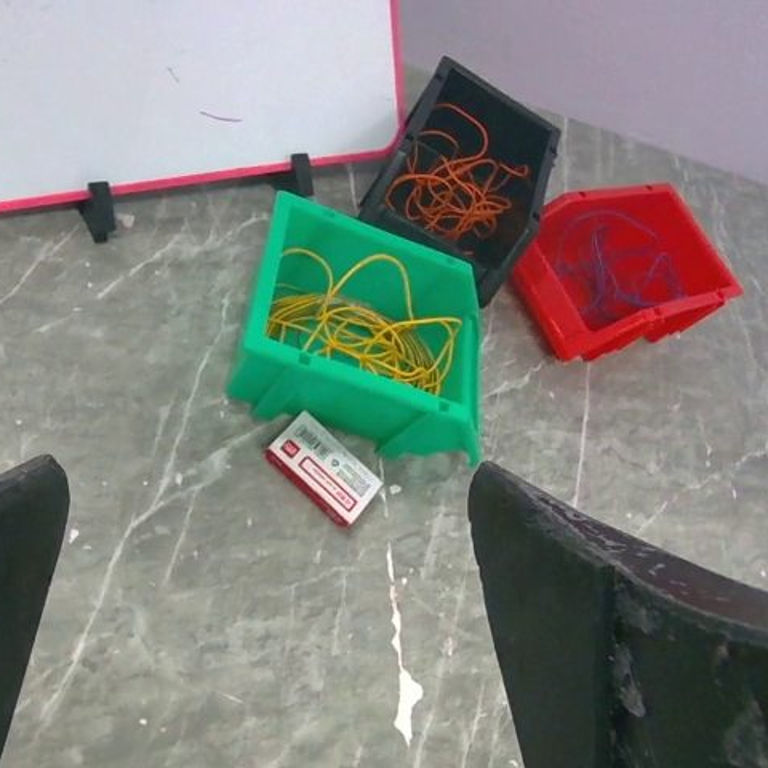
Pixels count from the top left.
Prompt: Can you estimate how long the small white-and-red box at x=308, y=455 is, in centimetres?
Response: 6.8 centimetres

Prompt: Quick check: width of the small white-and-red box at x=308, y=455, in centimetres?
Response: 3.8 centimetres

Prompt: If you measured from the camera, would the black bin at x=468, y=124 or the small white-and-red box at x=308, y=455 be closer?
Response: the small white-and-red box

